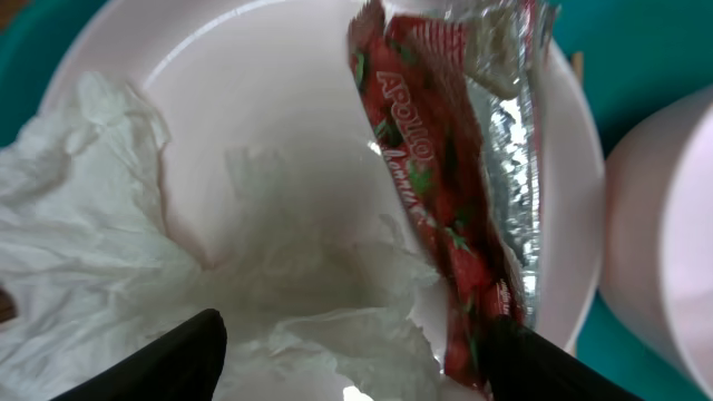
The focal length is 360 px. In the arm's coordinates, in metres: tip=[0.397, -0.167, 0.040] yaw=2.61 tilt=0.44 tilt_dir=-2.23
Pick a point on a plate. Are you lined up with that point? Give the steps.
Plate: pixel (234, 62)
Spot straight below the gripper: (348, 289)
Gap right in the picture ≈ -0.041 m
Gap up in the picture ≈ 0.082 m
Picture right, in the arm's axes = (cos(yaw), sin(yaw)) = (cos(2.61), sin(2.61)) = (-0.862, 0.507)
Picture up, in the arm's axes = (-sin(yaw), cos(yaw)) = (-0.507, -0.862)
Move = gap right × picture right + gap up × picture up = -0.041 × (-0.862, 0.507) + 0.082 × (-0.507, -0.862) = (-0.006, -0.091) m
Target = tip + move = (0.397, -0.167) + (-0.006, -0.091) = (0.391, -0.258) m
Length of the move = √((-0.006)² + (-0.091)²) = 0.091 m
Lined up (within 0.02 m)? 0.091 ≥ 0.02, so no
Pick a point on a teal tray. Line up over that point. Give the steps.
Teal tray: pixel (642, 38)
Spot straight below the gripper: (348, 289)
Gap right in the picture ≈ 0.116 m
Gap up in the picture ≈ 0.099 m
Picture right, in the arm's axes = (cos(yaw), sin(yaw)) = (cos(2.61), sin(2.61)) = (-0.862, 0.507)
Picture up, in the arm's axes = (-sin(yaw), cos(yaw)) = (-0.507, -0.862)
Move = gap right × picture right + gap up × picture up = 0.116 × (-0.862, 0.507) + 0.099 × (-0.507, -0.862) = (-0.150, -0.027) m
Target = tip + move = (0.397, -0.167) + (-0.150, -0.027) = (0.247, -0.194) m
Length of the move = √((-0.150)² + (-0.027)²) = 0.152 m
Lined up before moving (within 0.02 m)? 0.152 ≥ 0.02, so no
